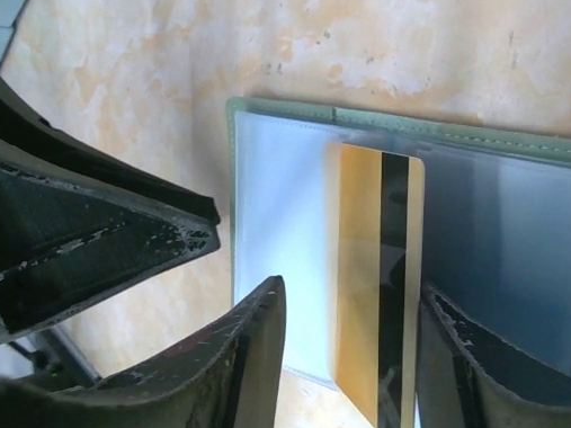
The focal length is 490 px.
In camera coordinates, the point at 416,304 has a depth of 5.2 in.
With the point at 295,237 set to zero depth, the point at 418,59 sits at -1.9 in.
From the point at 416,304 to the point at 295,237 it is 2.6 in.
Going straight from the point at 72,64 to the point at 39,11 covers 2.9 in.
